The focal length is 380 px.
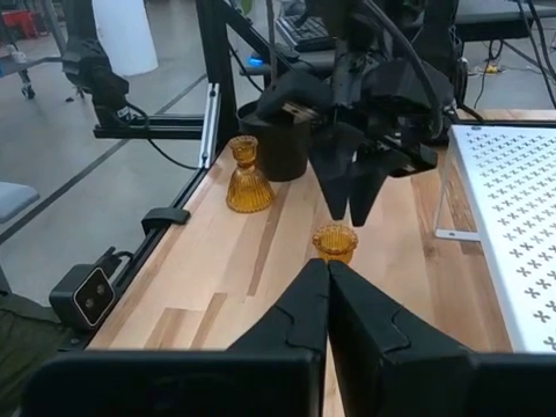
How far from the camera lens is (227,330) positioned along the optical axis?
352mm

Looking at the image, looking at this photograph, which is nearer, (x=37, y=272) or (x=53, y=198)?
(x=37, y=272)

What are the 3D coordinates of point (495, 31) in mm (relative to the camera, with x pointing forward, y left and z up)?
(868, -518, 420)

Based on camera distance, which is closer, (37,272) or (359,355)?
(359,355)

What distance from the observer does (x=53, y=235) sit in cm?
199.5

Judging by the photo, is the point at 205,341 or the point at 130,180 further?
the point at 130,180

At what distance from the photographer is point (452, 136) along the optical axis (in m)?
0.358

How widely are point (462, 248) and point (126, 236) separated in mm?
1806

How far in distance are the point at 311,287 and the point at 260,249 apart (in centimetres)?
36.8

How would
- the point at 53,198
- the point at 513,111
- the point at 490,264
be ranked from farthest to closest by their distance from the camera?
1. the point at 53,198
2. the point at 513,111
3. the point at 490,264

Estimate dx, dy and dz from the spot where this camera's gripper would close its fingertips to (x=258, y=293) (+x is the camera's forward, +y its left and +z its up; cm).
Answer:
(28.0, 3.3, -6.9)

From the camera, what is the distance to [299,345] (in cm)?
5.9

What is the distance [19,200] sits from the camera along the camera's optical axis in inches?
27.15

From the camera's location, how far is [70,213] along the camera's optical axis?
217.0 centimetres

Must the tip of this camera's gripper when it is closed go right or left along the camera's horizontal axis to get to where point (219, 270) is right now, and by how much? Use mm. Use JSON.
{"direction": "left", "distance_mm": 79}

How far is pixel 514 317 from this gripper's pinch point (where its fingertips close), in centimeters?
13.0

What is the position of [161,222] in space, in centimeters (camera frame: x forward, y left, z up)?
(50.4, 15.4, -1.9)

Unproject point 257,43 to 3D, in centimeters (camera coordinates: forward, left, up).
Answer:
(61.0, 3.2, 26.8)

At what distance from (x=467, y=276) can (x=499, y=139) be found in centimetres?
14.3

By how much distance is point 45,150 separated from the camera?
2938mm

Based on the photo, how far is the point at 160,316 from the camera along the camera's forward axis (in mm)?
372

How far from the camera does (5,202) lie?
0.682 metres

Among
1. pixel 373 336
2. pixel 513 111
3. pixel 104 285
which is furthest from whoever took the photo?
pixel 513 111

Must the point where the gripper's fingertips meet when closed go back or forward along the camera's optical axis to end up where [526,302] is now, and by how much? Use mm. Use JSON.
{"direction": "forward", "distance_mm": 76}

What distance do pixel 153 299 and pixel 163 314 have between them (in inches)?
1.02

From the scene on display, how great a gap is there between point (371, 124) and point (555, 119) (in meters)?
0.572

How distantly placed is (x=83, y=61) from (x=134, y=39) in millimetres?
3707
